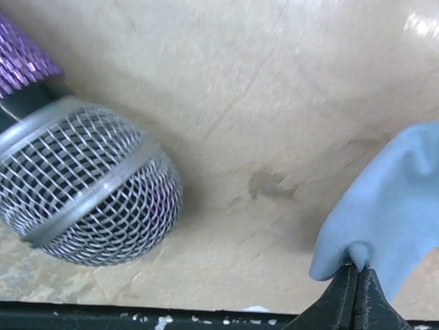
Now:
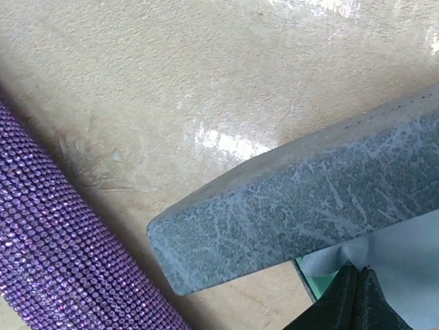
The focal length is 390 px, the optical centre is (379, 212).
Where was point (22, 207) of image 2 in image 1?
out of view
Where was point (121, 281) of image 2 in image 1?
out of view
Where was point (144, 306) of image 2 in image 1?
out of view
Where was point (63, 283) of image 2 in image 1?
out of view
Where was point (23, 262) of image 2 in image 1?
out of view
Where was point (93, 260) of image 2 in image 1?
out of view
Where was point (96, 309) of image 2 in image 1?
out of view
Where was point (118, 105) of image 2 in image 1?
out of view
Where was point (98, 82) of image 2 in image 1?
out of view
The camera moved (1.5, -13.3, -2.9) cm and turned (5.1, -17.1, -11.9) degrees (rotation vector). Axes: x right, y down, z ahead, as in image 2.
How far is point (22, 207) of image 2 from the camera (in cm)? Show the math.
In image 1: out of view, so can't triangulate
Depth ≈ 13.4 cm
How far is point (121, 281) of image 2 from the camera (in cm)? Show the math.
In image 1: out of view, so can't triangulate
Depth ≈ 15.3 cm
